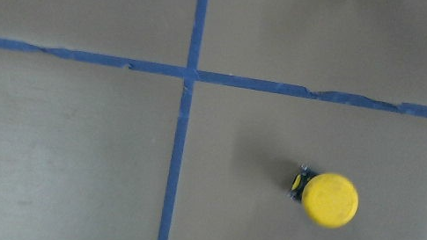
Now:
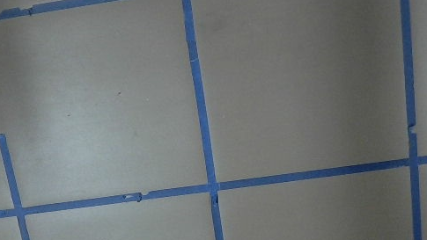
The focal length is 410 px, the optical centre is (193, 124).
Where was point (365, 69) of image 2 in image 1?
[119, 195]
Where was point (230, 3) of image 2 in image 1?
out of view
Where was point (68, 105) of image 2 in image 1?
out of view
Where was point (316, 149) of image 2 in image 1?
out of view
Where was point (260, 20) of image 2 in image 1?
[21, 101]
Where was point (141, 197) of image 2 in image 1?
out of view
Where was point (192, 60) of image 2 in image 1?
out of view
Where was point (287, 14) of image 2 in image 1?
[51, 104]
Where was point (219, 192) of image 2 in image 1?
out of view
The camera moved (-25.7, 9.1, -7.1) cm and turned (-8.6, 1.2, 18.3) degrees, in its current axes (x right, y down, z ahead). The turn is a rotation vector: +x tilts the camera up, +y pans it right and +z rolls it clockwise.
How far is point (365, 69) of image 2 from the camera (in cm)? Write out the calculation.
In image 1: (119, 195)
Lens distortion: small
Without the rotation = (119, 195) rotated by (8.6, -1.2, -18.3) degrees = (128, 155)
Parallax in x = 128 − 365 = -237 px
Pixels from centre = 128 − 193 = -65 px
Depth = (focal length × move right − pixels from centre × move ahead) / parallax = (410 × (-25.7) − (-65) × (-7.1)) / (-237) = (-10537 − 461.5) / (-237) = -10998.5 / (-237) = 46.4 cm
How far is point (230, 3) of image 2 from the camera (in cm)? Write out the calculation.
In image 1: out of view, so can't triangulate
Estimated depth ≈ 45.6 cm
